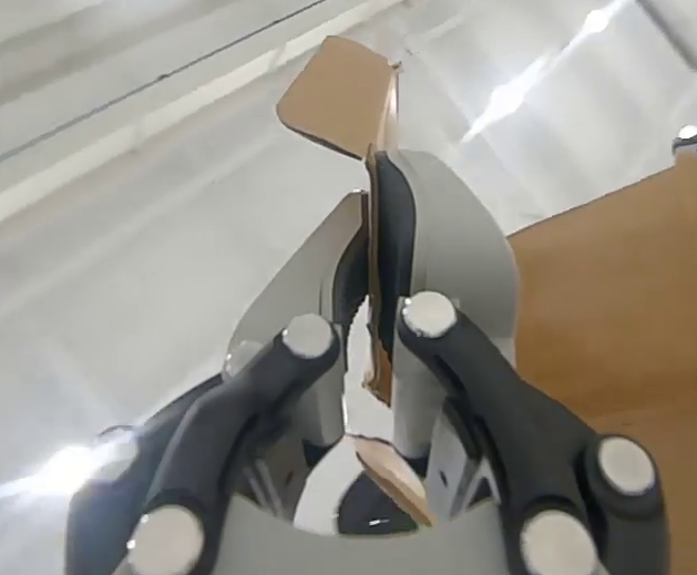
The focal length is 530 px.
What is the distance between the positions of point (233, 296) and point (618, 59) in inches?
180.75

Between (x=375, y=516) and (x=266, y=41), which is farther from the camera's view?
(x=266, y=41)

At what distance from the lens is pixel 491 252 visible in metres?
0.102

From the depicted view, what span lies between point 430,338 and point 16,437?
4.334 meters

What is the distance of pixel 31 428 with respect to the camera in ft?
12.261

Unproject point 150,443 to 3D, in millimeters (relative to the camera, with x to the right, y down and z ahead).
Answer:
(-28, 22, 81)

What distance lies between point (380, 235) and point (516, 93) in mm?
5505

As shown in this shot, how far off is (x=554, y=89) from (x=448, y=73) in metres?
1.107

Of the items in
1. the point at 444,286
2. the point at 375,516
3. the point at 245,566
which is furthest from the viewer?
the point at 375,516

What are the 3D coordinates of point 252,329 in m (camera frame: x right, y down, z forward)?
(-0.016, 0.007, 0.097)

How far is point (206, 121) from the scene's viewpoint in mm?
4562

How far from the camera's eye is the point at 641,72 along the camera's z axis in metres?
5.265

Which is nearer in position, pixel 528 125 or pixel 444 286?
pixel 444 286

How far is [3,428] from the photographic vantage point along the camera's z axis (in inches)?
143.89

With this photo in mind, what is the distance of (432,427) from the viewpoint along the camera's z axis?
0.092 meters

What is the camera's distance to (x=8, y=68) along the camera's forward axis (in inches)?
141.89

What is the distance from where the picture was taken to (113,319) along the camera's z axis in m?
4.051

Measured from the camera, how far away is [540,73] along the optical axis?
16.607 ft

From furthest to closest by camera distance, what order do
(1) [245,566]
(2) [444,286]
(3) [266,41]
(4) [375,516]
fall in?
(3) [266,41], (4) [375,516], (2) [444,286], (1) [245,566]

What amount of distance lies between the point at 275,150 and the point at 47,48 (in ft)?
6.506

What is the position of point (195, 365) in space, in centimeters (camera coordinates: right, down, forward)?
(-113.1, 59.5, 426.2)

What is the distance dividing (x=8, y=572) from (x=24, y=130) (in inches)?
117.01

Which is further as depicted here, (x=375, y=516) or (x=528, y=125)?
(x=528, y=125)
